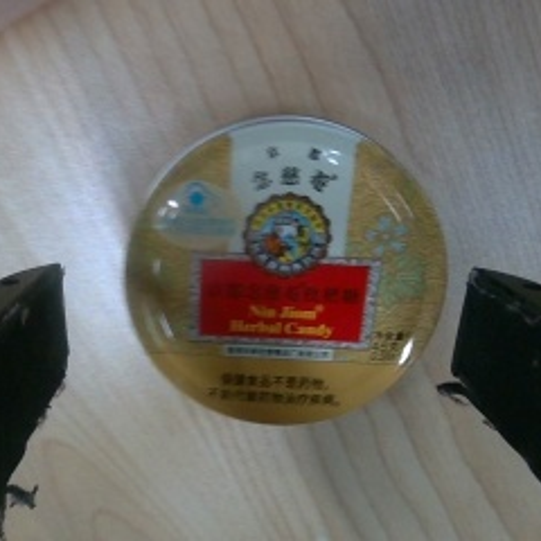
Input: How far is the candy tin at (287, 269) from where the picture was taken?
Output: The camera is 4.1 in from the candy tin at (287, 269).
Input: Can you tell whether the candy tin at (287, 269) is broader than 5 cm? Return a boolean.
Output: true
